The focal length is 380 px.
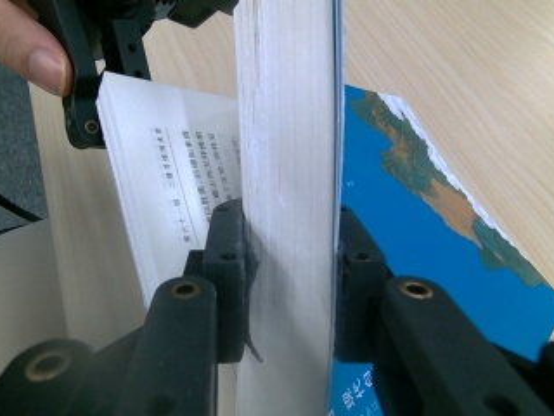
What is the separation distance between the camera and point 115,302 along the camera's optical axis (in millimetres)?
248

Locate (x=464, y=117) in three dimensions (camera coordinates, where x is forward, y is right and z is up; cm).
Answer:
(34.3, 16.4, 8.0)

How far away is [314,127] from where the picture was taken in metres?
0.083

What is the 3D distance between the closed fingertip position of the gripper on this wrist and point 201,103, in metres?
0.074

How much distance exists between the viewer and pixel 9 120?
1.141 meters

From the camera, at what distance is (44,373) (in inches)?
2.06

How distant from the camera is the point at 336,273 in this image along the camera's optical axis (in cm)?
8.4

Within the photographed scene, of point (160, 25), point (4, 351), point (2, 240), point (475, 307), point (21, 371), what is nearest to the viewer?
point (21, 371)

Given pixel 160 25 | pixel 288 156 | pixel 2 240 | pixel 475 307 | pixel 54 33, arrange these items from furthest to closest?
pixel 160 25 > pixel 2 240 > pixel 475 307 > pixel 54 33 > pixel 288 156

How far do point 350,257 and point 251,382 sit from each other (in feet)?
0.134

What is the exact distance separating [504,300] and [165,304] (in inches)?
9.67

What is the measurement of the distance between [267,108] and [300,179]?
0.018 m

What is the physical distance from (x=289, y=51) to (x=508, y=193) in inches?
11.36

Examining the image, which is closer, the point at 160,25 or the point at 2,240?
the point at 2,240

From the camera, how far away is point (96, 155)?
30.1cm

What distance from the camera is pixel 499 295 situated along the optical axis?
0.246 metres

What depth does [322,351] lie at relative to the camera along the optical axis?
0.280 feet

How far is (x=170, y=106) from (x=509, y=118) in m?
0.318

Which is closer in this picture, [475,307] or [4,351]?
[475,307]

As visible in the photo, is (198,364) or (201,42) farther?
(201,42)

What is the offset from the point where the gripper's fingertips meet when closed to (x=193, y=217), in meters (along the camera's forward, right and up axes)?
(0.026, -0.031, 0.003)

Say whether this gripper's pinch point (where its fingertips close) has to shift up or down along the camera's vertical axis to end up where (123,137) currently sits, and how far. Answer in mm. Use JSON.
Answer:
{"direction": "up", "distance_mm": 31}

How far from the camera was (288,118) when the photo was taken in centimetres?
8.4

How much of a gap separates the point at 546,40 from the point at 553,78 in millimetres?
54

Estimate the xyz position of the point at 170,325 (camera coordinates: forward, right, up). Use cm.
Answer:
(5.9, -1.7, -1.9)

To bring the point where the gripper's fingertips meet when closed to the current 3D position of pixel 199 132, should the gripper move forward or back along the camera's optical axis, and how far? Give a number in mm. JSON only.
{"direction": "forward", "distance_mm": 39}

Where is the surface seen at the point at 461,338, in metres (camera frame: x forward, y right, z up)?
(0.059, 0.028, -0.020)
